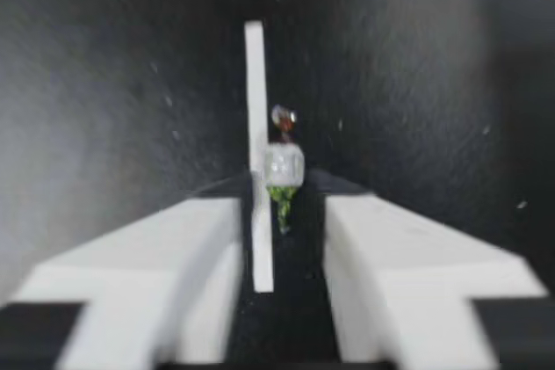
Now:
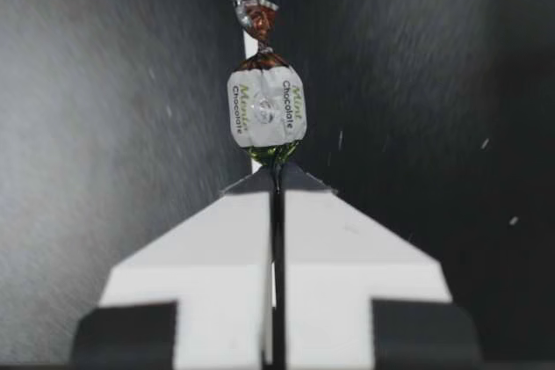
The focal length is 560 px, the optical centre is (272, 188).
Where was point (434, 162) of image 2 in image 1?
[436, 148]
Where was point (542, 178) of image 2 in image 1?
[548, 165]
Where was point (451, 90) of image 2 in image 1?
[449, 82]
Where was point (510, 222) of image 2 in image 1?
[518, 206]
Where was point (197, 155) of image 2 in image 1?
[195, 142]
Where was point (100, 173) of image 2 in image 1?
[95, 159]
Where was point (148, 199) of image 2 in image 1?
[143, 184]
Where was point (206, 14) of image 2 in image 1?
[209, 14]
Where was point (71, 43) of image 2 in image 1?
[77, 40]
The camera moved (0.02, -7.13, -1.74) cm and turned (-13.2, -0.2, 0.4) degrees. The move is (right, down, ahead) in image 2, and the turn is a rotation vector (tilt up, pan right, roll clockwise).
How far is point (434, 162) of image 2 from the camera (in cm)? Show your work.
Match in image 1: (436, 148)
Lens distortion: small
Without the rotation = (436, 148) rotated by (13.2, 0.2, -0.4) degrees = (445, 12)
Parallax in y = 12 - 162 = -150 px
Pixels from centre = 12 - 188 = -176 px
Depth = (focal length * move down - pixels from centre * move ahead) / parallax = (560 * (-7.13) - (-176) * (-1.74)) / (-150) = (-3992.8 - 306.24) / (-150) = -4299.04 / (-150) = 28.7 cm
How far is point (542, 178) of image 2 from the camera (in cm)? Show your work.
Match in image 1: (548, 165)
Lens distortion: small
Without the rotation = (548, 165) rotated by (13.2, 0.2, -0.4) degrees = (560, 30)
Parallax in y = 30 - 178 = -148 px
Pixels from centre = 30 - 188 = -158 px
Depth = (focal length * move down - pixels from centre * move ahead) / parallax = (560 * (-7.13) - (-158) * (-1.74)) / (-148) = (-3992.8 - 274.92) / (-148) = -4267.72 / (-148) = 28.8 cm
